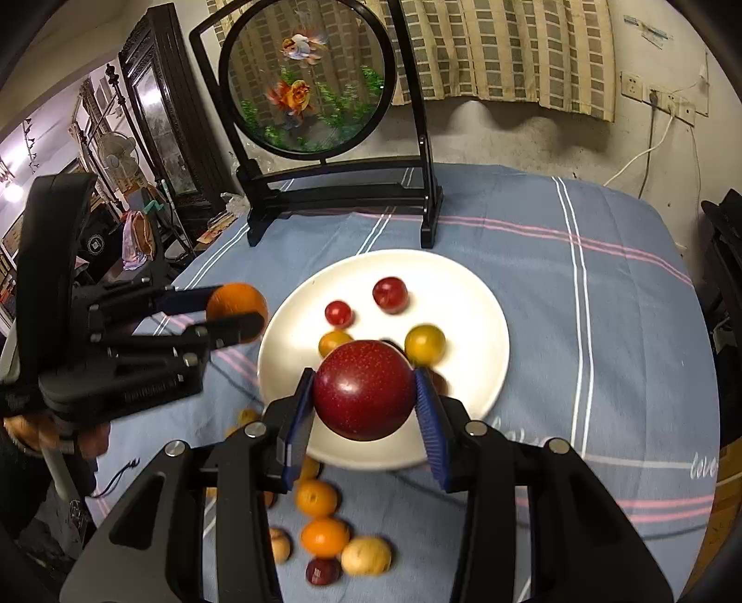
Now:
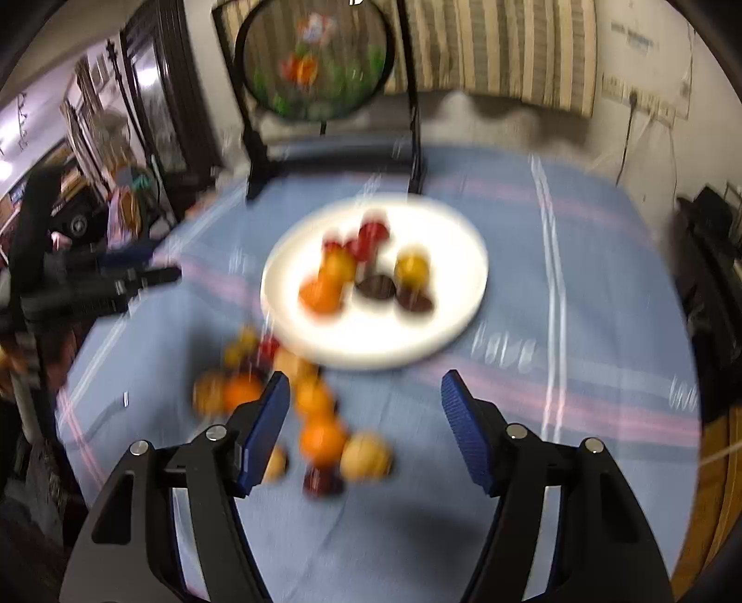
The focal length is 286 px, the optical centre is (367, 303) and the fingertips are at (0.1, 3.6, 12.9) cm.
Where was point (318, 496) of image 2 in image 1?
[320, 585]
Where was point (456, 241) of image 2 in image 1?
[473, 306]
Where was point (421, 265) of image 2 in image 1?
[435, 340]
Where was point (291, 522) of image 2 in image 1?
[297, 594]
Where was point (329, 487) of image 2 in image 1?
[331, 577]
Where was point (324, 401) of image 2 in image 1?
[324, 501]
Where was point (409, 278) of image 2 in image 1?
[421, 357]
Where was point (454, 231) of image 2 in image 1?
[471, 293]
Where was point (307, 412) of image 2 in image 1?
[307, 512]
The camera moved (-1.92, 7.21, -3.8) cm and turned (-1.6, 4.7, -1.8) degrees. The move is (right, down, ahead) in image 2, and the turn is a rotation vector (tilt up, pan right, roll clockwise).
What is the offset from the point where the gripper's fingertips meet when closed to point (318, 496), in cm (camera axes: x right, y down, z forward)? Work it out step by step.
In image 1: (320, 585)
Lens distortion: too large to triangulate
Estimated depth: about 19.5 cm
Right of the camera: about -4.0 cm
Down from the camera: about 16.0 cm
From the fingertips = (right, down, depth) - fingertips = (-4.0, 16.0, 19.5) - (0.1, 3.6, 12.9) = (-4.1, 12.4, 6.6) cm
Between the fingers? no
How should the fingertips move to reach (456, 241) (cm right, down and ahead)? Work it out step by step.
In image 1: (473, 306)
Lens distortion: small
Without the rotation = (473, 306) rotated by (1.6, -4.7, 1.8) degrees = (447, 301)
Parallax in y = 301 - 241 = 60 px
Pixels from centre = 301 - 303 = -2 px
Depth = (focal length * move down - pixels from centre * move ahead) / parallax = (286 * 7.21 - (-2) * (-3.8)) / 60 = (2062.06 - 7.6) / 60 = 2054.46 / 60 = 34.2 cm
Right of the camera: about 11.2 cm
Down from the camera: about -7.7 cm
From the fingertips = (right, down, depth) - fingertips = (11.2, -7.7, 34.2) - (0.1, 3.6, 12.9) = (11.1, -11.3, 21.3) cm
Between the fingers? no
